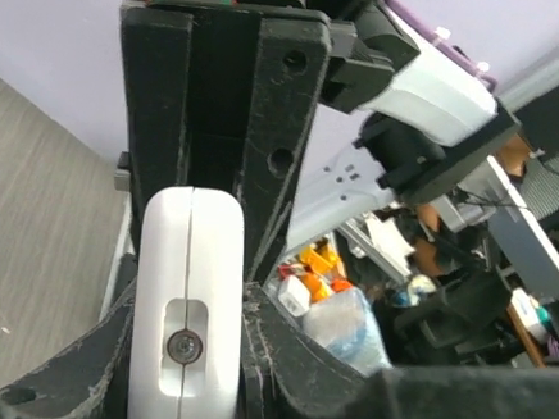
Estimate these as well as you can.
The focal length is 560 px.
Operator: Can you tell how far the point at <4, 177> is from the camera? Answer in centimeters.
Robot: It's 61.4 centimeters away.
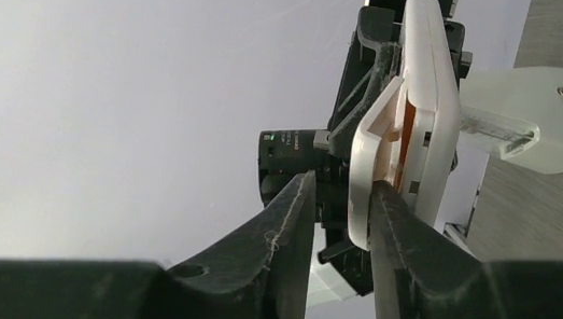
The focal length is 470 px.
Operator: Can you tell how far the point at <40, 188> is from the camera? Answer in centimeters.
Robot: It's 76.9 centimeters away.
